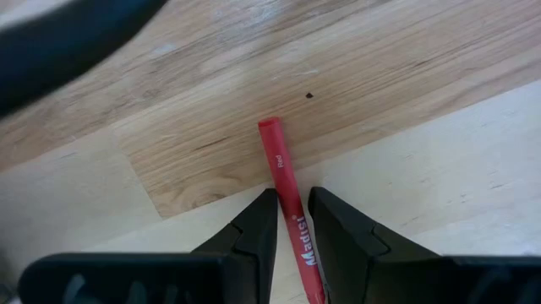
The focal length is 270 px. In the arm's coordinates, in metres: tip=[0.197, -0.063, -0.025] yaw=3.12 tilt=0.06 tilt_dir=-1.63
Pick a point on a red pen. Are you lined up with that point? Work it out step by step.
Red pen: at (279, 160)
Spot straight below the gripper: (297, 202)
Offset right in the image ≈ -0.007 m
Offset up in the image ≈ 0.022 m
Image right, in the arm's axes = (cos(yaw), sin(yaw)) = (cos(3.12), sin(3.12)) = (-1.000, 0.022)
Image up, in the arm's axes = (-sin(yaw), cos(yaw)) = (-0.022, -1.000)
Move = offset right × image right + offset up × image up = -0.007 × (-1.000, 0.022) + 0.022 × (-0.022, -1.000) = (0.007, -0.022) m
Goal = tip + move = (0.197, -0.063) + (0.007, -0.022) = (0.204, -0.085) m
Distance to move = √(0.007² + (-0.022)²) = 0.023 m
Lined up (within 0.02 m)? 0.023 ≥ 0.02, so no
